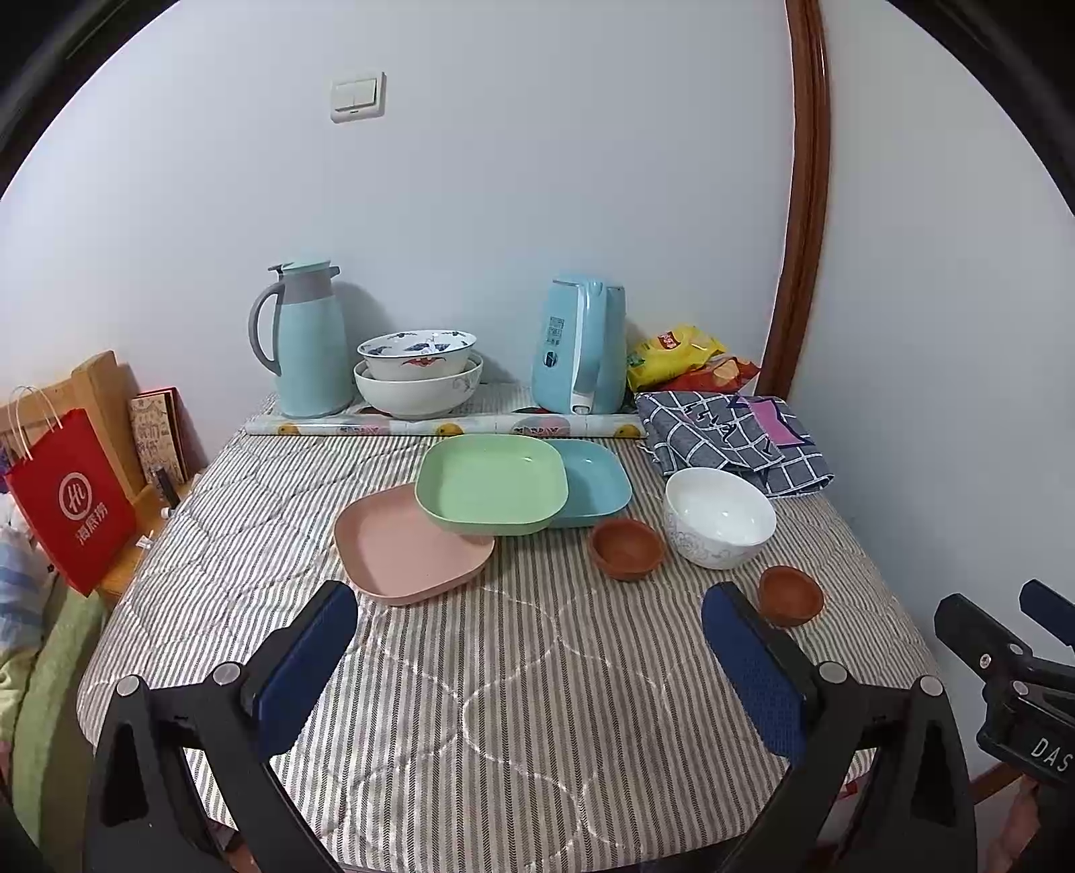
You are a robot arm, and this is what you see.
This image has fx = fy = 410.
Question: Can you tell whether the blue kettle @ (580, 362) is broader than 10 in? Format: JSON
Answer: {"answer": false}

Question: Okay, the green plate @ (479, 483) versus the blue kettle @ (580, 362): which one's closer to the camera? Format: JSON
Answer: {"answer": "green plate"}

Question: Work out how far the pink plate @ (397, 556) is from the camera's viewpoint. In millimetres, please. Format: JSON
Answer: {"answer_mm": 377}

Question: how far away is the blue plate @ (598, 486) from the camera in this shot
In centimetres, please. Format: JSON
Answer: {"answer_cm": 47.7}

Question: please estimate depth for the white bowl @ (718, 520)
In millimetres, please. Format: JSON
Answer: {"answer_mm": 418}

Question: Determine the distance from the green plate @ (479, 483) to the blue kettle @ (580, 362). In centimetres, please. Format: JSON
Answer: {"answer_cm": 20.9}

